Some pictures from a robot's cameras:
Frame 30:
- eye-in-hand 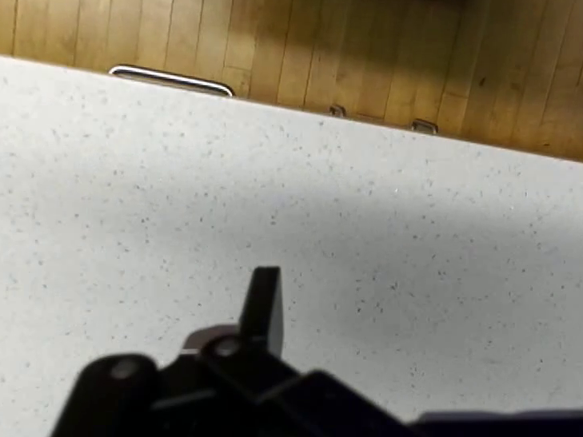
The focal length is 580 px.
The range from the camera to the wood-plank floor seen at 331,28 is 47.6 inches.
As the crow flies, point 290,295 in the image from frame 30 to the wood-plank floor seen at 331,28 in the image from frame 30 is 35.9 inches.
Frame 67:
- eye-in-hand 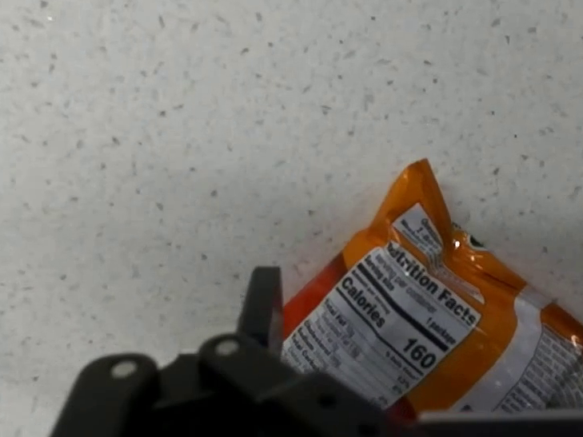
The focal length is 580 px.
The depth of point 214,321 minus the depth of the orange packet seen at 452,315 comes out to 1.9 inches.
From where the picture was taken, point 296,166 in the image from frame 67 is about 8.3 inches away.
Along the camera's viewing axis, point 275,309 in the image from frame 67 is 5.5 inches out.
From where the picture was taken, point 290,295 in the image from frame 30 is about 16.5 inches away.
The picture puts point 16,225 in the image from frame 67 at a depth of 8.9 inches.
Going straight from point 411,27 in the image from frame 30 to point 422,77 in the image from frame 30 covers 4.1 inches.
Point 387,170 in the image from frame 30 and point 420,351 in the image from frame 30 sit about 5.5 inches from each other.
